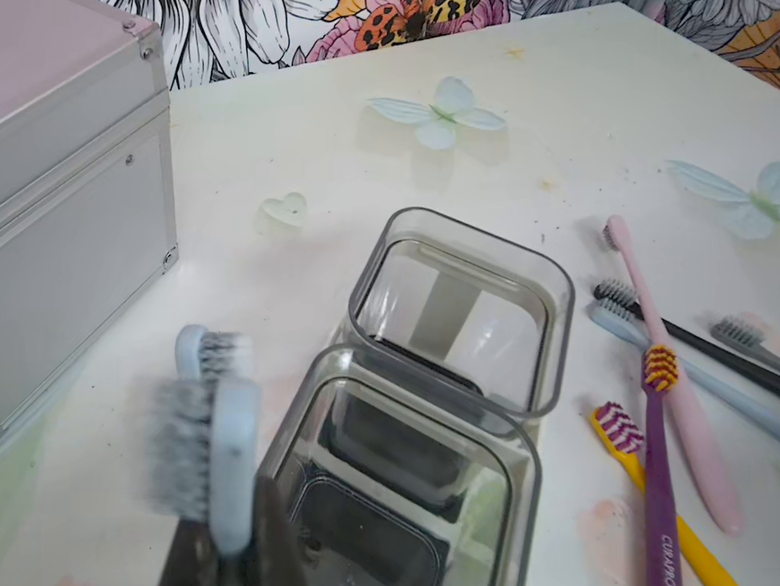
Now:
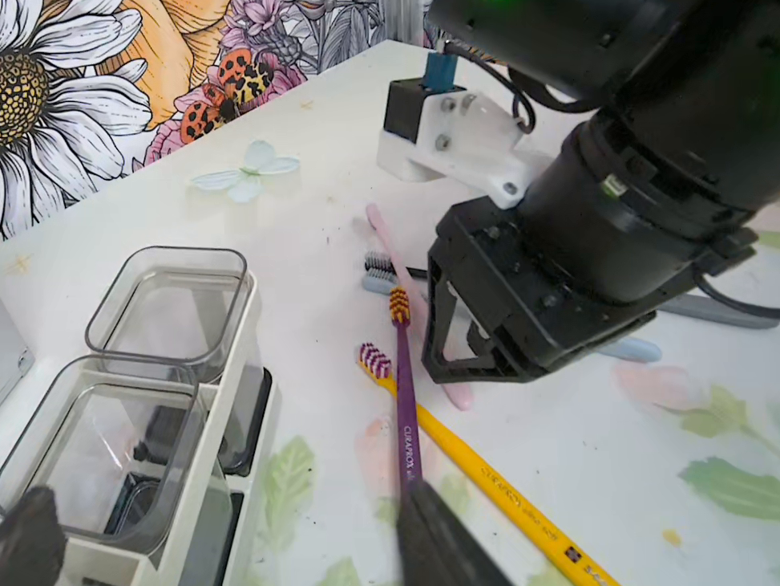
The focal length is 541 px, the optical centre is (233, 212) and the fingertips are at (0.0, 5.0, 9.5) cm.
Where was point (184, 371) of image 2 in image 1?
[496, 419]
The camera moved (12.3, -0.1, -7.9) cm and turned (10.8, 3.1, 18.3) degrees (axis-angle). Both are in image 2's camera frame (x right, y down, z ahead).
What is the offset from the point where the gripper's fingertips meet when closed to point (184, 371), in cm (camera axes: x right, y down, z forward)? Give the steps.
In image 1: (496, 419)
Lens distortion: small
Without the rotation = (496, 419) rotated by (-10.8, -3.1, -18.3) degrees = (550, 439)
Shift in x = 550 - 184 = 366 px
Pixels from centre = 550 - 233 = 317 px
Depth = (focal length × move right - pixels from centre × move ahead) / shift = (541 × 12.3 - 317 × (-7.9)) / 366 = (6654.3 - (-2504.3)) / 366 = 9158.6 / 366 = 25.0 cm
Right of the camera ≈ -2.2 cm
Down from the camera ≈ 6.9 cm
From the fingertips = (right, down, depth) - fingertips = (-2.2, 6.9, 25.0) - (0.0, 5.0, 9.5) = (-2.2, 1.9, 15.5) cm
Is that point where the fingertips would close? no
